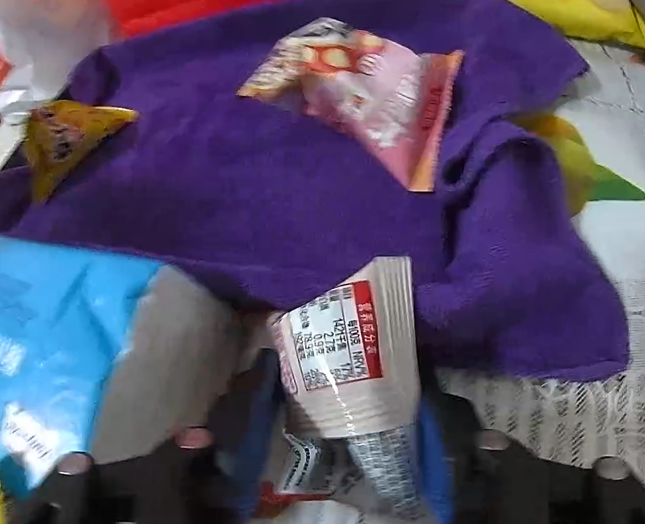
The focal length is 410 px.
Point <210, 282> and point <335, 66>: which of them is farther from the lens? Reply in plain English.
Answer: From the camera's viewpoint, the farther of point <210, 282> and point <335, 66> is point <335, 66>.
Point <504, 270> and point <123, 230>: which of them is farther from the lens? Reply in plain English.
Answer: From the camera's viewpoint, the farther of point <504, 270> and point <123, 230> is point <123, 230>.
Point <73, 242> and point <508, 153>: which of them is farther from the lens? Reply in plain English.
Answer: From the camera's viewpoint, the farther of point <73, 242> and point <508, 153> is point <73, 242>.
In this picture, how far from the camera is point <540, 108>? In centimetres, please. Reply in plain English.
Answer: The photo places point <540, 108> at a depth of 15.9 centimetres.
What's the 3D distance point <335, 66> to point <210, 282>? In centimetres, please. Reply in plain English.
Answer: The segment joining point <335, 66> and point <210, 282> has a length of 9.4 centimetres.
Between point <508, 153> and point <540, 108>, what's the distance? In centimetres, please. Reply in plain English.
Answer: distance from point <508, 153> to point <540, 108> is roughly 6.9 centimetres
